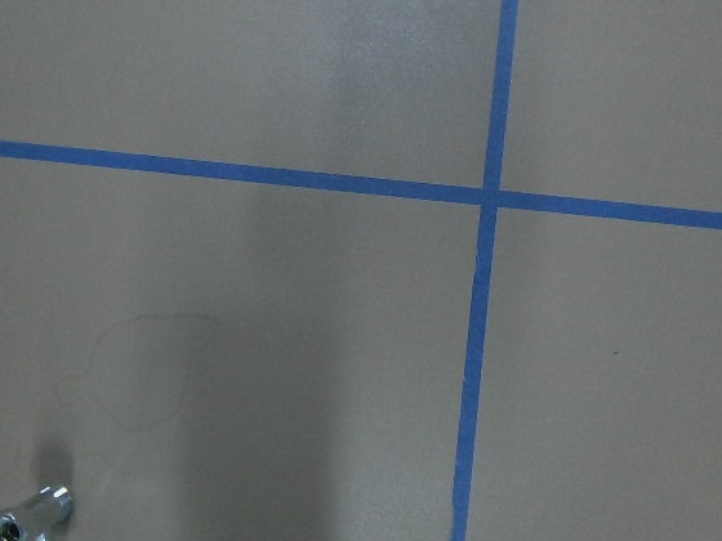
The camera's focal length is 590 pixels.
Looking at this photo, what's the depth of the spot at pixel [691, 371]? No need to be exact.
357 millimeters
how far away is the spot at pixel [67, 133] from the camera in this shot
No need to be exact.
363 millimeters
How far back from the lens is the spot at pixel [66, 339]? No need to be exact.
359 millimeters
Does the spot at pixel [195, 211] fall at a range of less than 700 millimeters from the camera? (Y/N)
Y
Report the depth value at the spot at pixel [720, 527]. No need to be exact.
354 millimeters
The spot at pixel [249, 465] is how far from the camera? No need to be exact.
356 millimeters
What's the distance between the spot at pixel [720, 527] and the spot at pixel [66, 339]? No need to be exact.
404 millimeters
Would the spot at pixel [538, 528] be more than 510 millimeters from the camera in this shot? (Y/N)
N
